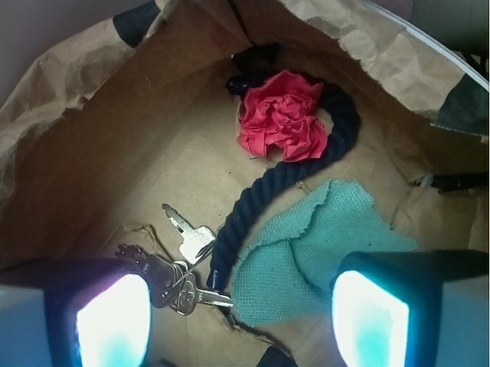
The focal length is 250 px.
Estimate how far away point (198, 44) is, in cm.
12.5
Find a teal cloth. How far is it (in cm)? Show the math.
Position in the image: (321, 248)
Edge pixels: (234, 313), (374, 211)
Size in the image = √((374 − 234)² + (313 − 211)²) = 173 px
Physical size ≈ 11.2 cm
Distance = focal length × physical size / size in the image = 250 × 11.2 / 173 = 16.2 cm
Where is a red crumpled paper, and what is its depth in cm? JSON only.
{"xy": [282, 116], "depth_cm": 14.7}
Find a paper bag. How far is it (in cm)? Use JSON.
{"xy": [92, 145], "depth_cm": 16.1}
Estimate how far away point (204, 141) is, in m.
0.20
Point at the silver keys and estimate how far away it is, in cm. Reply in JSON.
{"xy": [179, 264], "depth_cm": 17.8}
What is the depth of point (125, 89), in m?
0.14
